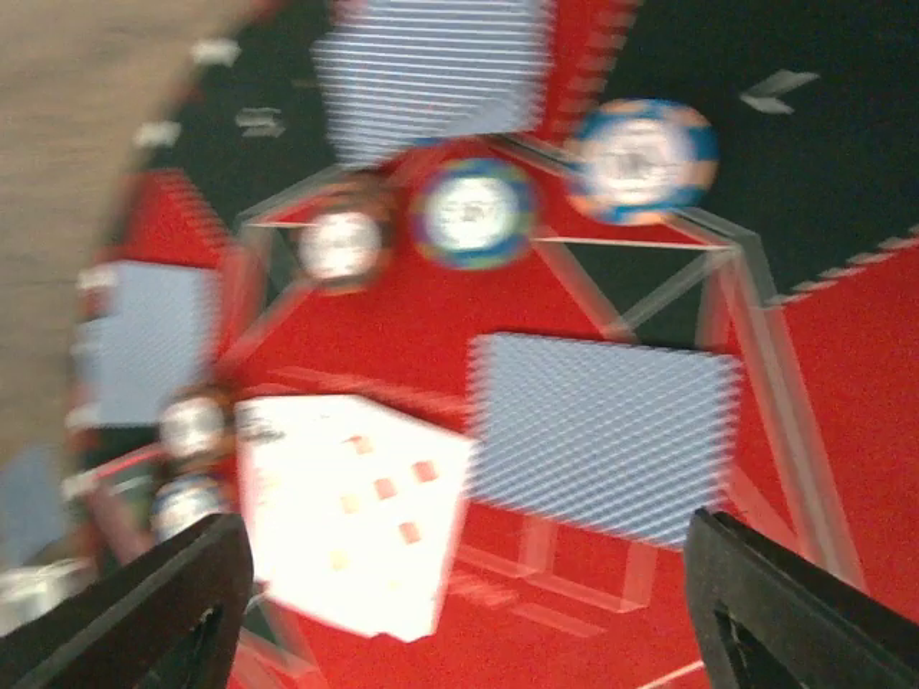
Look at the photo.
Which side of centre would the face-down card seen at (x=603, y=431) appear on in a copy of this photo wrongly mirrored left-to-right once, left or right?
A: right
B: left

B: left

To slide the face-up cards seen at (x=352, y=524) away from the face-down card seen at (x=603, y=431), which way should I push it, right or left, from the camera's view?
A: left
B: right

A: left

